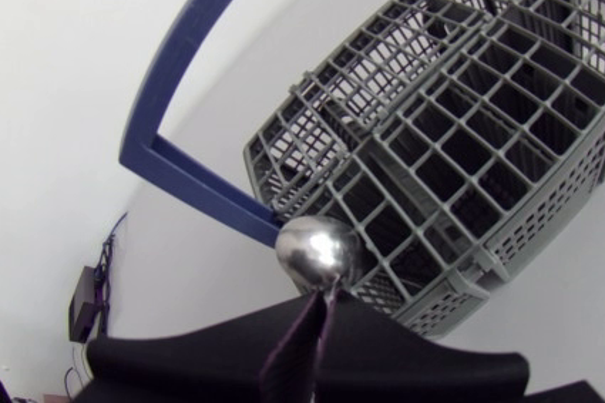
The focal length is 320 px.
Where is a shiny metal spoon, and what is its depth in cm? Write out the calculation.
Position in the image: (313, 252)
Opposite edges: (277, 256), (360, 250)
Span in the image = √((360 − 277)² + (256 − 250)²) = 83 px
Physical span ≈ 3.2 cm
Distance from the camera = focal length × physical span / span in the image = 320 × 3.2 / 83 = 12.3 cm
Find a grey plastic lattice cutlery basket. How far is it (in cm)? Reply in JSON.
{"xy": [496, 140], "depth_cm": 11.3}
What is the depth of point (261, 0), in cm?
49.7
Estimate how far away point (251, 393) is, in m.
0.040
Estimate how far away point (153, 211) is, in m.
0.556
